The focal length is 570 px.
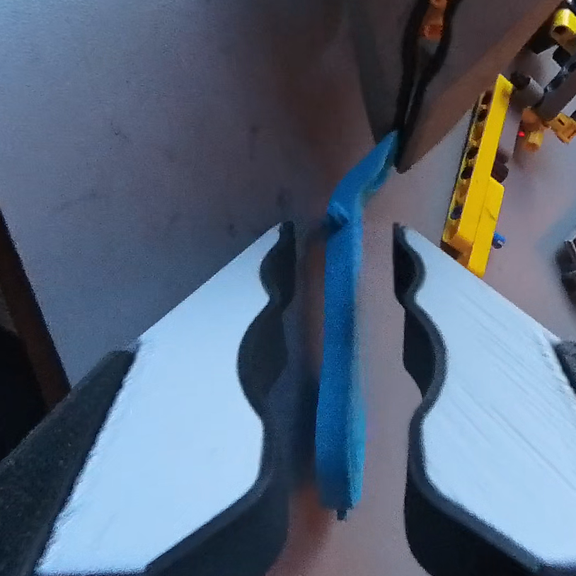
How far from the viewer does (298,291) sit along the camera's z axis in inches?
6.21

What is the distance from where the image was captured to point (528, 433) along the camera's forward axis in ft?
0.25

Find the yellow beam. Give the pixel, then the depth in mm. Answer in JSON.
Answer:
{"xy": [479, 171], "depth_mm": 189}

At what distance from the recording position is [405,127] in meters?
0.15

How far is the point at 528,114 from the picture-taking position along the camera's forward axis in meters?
0.21

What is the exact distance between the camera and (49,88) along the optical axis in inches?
5.16

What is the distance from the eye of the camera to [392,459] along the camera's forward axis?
0.17 metres

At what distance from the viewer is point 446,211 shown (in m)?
0.19

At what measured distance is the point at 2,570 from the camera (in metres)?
0.07
